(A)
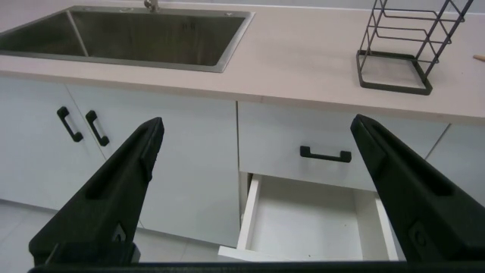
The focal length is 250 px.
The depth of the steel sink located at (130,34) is 0.886 meters.
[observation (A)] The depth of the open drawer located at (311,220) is 0.703 meters.
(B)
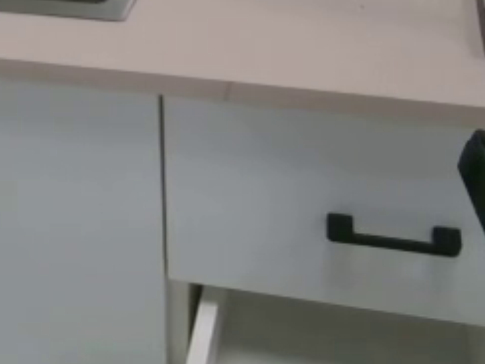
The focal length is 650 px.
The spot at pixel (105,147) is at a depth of 0.510 meters.
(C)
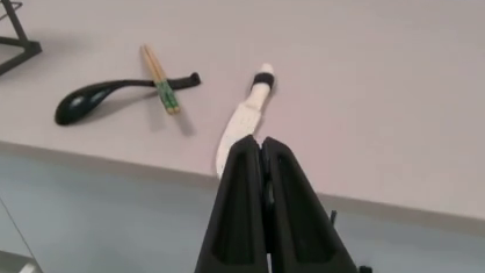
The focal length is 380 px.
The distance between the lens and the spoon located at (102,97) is 0.383 meters.
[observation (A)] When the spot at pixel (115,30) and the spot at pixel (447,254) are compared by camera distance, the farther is the spot at pixel (115,30).
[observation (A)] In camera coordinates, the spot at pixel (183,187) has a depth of 0.701 meters.
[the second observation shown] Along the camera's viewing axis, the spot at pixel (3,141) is 0.517 meters out.
